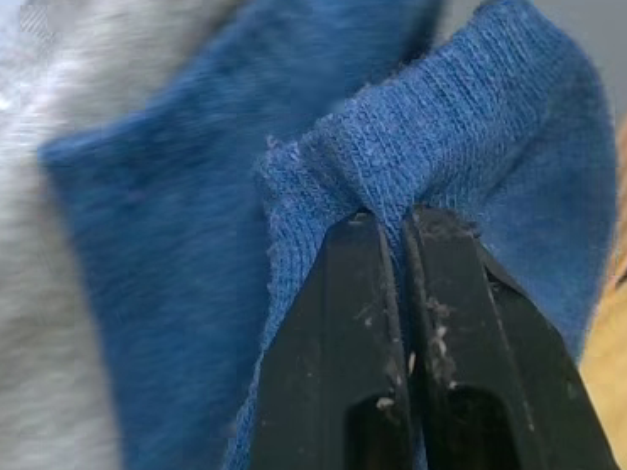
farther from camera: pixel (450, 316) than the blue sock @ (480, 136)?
no
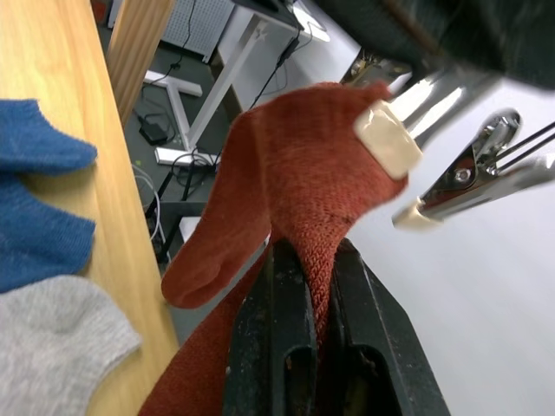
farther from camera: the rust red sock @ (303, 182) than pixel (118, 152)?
no
